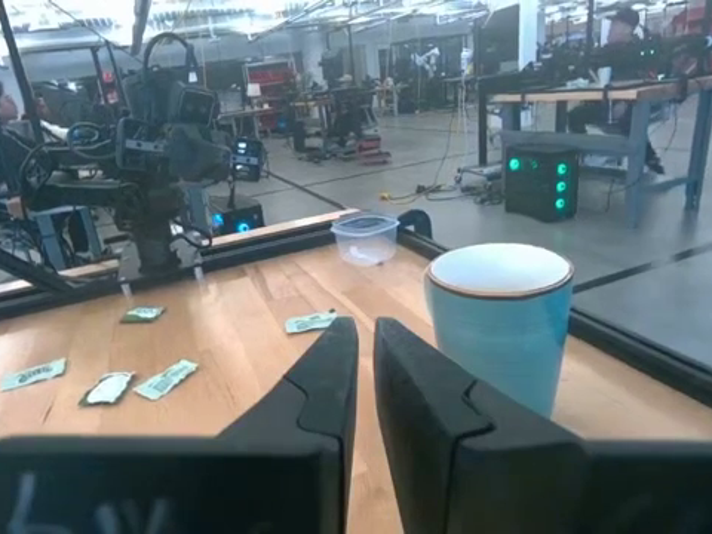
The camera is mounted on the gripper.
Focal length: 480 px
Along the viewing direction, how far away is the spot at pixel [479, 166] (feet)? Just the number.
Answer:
14.5
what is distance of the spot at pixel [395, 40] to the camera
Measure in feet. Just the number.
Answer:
16.0
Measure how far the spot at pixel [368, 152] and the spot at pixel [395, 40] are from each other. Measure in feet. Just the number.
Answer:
3.7
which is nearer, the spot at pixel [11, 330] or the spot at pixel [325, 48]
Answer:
spot at pixel [11, 330]
